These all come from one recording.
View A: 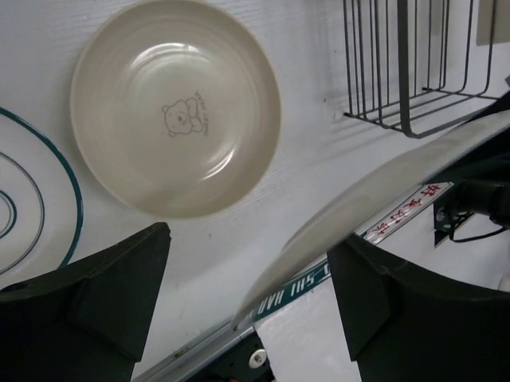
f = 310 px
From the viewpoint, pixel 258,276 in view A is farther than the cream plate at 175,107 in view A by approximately 0.11 m.
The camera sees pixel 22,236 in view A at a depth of 0.25 m.
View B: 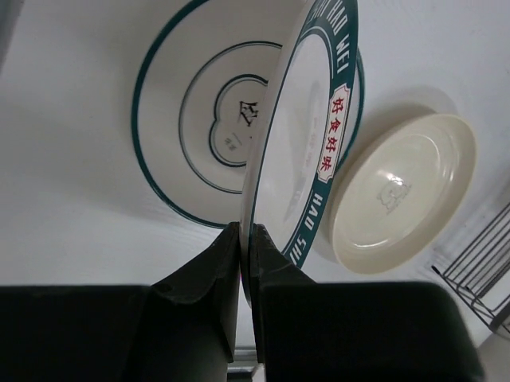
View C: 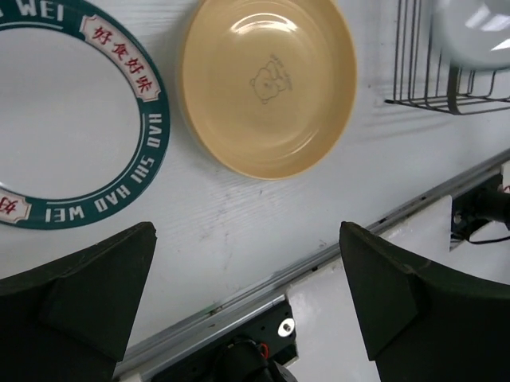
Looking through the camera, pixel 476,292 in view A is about 0.07 m away.
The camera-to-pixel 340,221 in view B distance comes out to 0.33 m.
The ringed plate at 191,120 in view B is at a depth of 0.22 m.
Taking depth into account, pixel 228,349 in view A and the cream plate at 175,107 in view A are 0.31 m apart.
